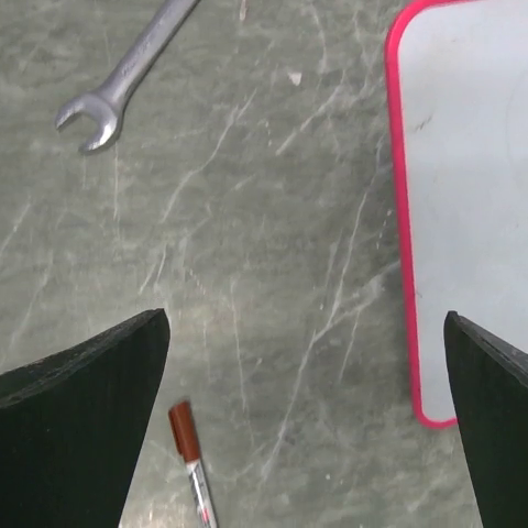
(1) With left and right reversed by mistake, which of the marker seen at <180, 415> or the wrench seen at <100, 103> would be picked as 'the one on the left'?
Solution: the marker
(2) If you faced the camera, which of your ears, left or right, would be farther from the marker seen at <180, 415>?
Solution: left
(3) If the photo were rotated 90 degrees clockwise, which would be further right: the marker seen at <180, 415> or the wrench seen at <100, 103>?
Solution: the wrench
